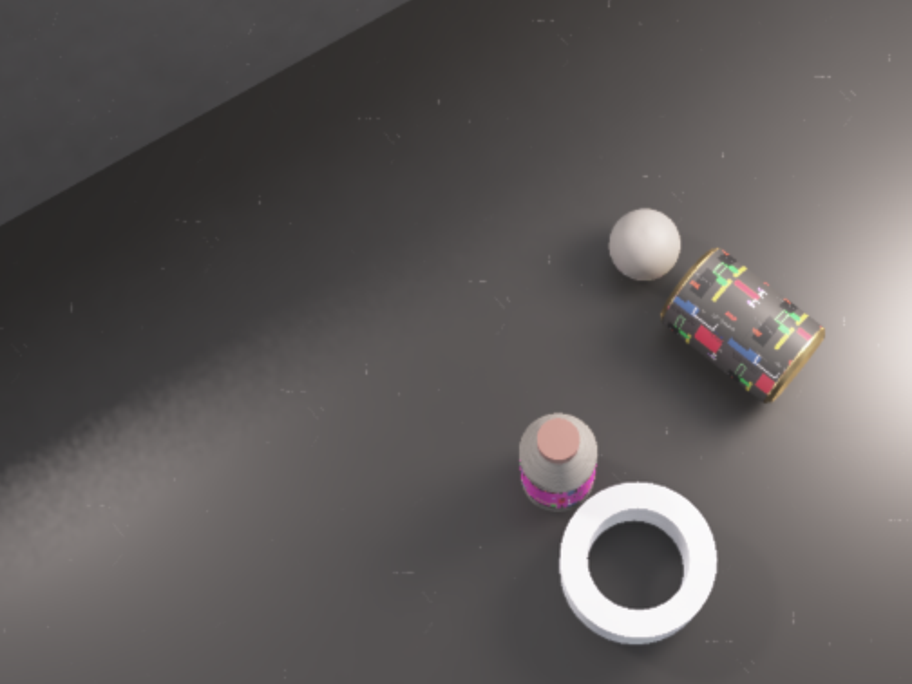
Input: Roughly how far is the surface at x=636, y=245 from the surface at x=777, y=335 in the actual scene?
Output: About 5.2 inches
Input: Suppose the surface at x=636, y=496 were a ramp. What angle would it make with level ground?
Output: About 0 deg
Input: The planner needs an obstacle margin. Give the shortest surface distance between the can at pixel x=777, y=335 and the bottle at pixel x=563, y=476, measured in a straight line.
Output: About 4.4 inches
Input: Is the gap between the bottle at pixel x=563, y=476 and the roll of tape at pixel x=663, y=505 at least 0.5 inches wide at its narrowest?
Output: No
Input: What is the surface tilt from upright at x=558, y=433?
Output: About 90 deg
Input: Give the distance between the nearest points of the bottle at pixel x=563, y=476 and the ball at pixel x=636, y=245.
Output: About 5.5 inches
